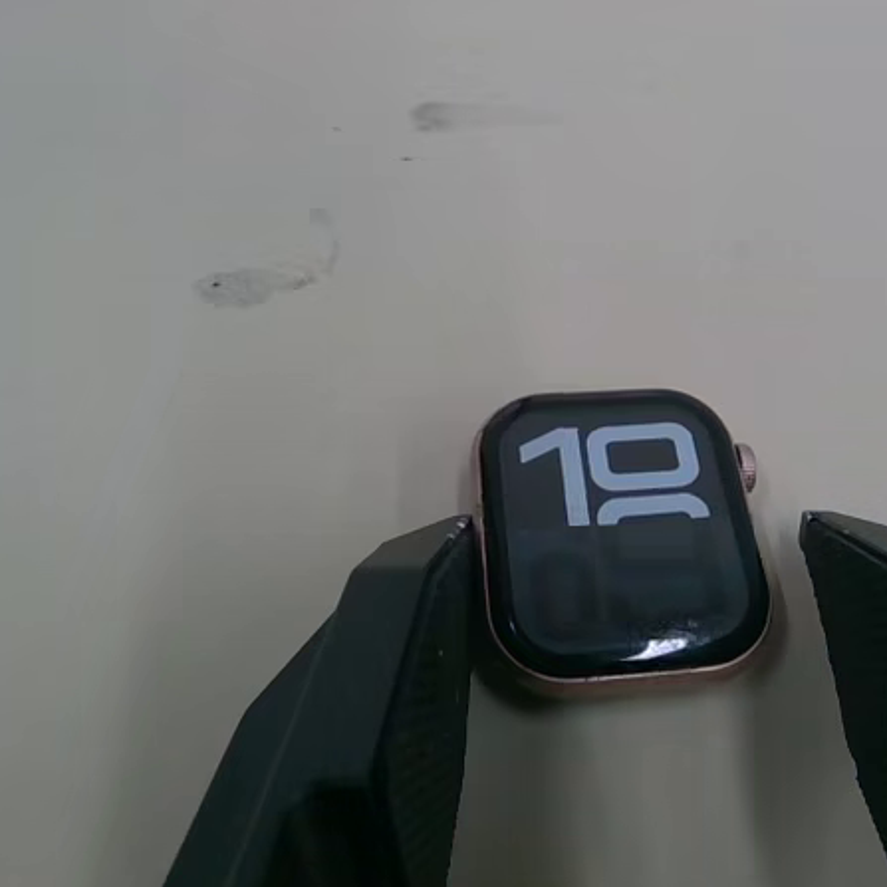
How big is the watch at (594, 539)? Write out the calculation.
Actual size ~ 3.4 cm
Edge pixels: (481, 552), (752, 522)
Apparent size = sqrt((752 - 481)**2 + (552 - 522)**2) = 273 px
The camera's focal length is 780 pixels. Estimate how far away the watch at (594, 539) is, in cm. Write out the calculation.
Distance from the camera = focal length * actual size / apparent size = 780 * 3.4 / 273 = 9.7 cm
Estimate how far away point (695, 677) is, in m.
0.093
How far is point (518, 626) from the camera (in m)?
0.091
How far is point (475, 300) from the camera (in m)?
0.126
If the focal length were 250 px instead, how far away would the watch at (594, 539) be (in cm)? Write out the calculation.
Distance from the camera = focal length * actual size / apparent size = 250 * 3.4 / 273 = 3.1 cm
